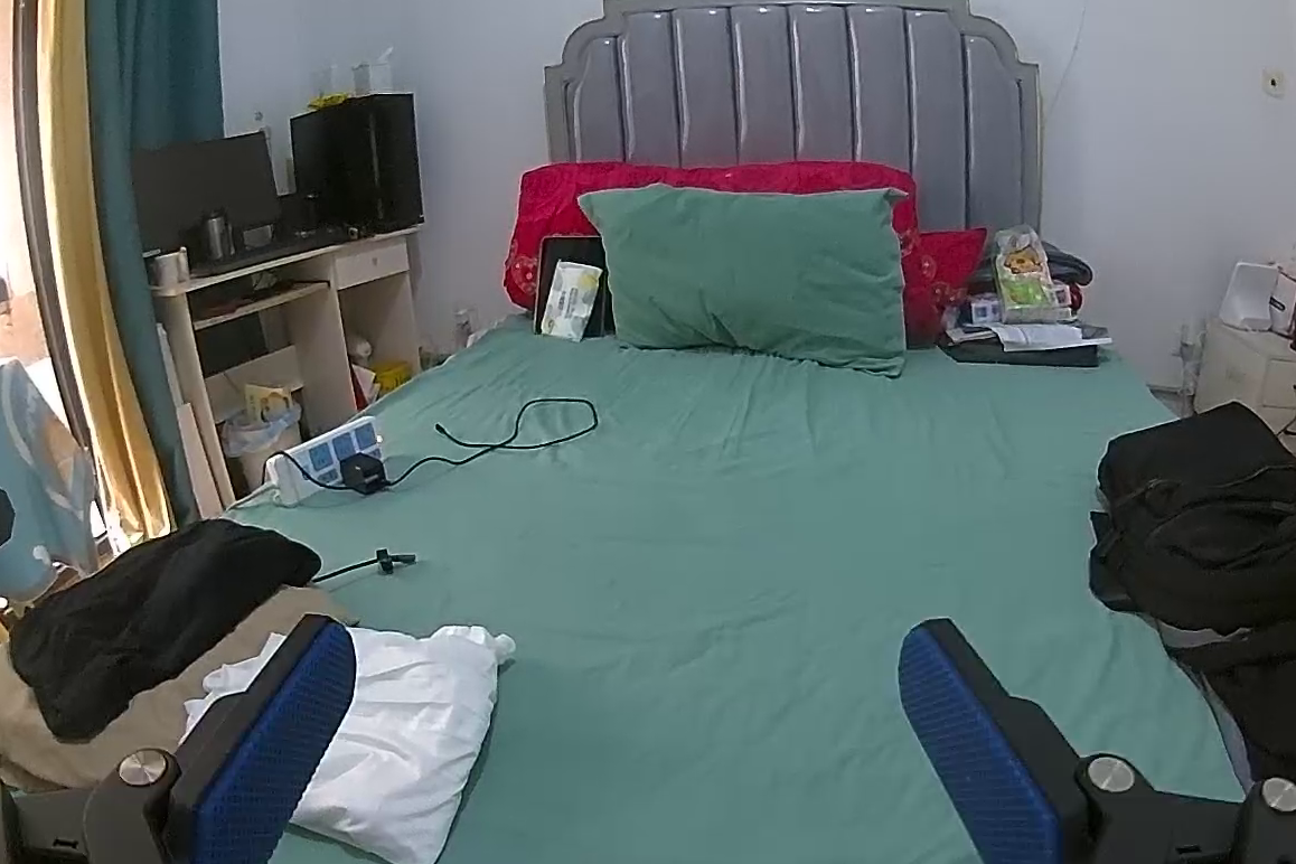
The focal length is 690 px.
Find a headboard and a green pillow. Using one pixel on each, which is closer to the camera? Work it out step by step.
Headboard: pixel (686, 80), depth ≈ 179.1 cm
Green pillow: pixel (798, 276), depth ≈ 128.5 cm
Compare the depths: 128.5 < 179.1
Answer: green pillow
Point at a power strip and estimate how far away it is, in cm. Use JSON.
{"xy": [319, 453], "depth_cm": 90.4}
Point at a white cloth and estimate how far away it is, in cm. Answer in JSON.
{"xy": [394, 771], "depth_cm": 41.6}
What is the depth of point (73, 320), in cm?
127.5
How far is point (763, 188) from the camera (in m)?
1.495
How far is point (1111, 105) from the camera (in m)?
1.508
